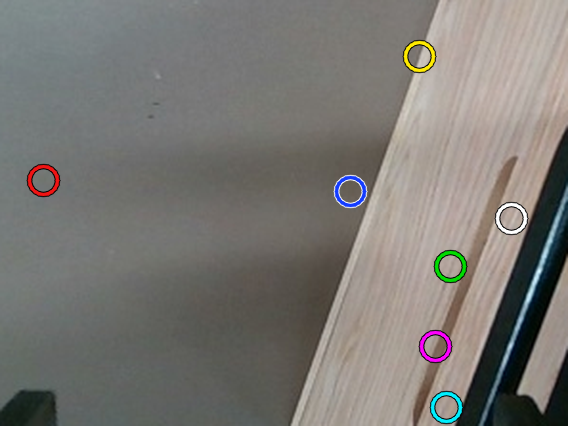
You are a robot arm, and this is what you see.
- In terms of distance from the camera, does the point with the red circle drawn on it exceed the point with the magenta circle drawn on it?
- yep
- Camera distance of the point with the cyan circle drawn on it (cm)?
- Close to 27.7 centimeters.
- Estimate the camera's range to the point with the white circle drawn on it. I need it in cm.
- I'd estimate 26.4 centimeters.
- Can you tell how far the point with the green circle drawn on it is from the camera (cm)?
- Looks like 31.7 centimeters.
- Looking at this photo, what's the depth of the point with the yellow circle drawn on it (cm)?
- 42.5 centimeters.
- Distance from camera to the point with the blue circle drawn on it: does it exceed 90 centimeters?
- nope
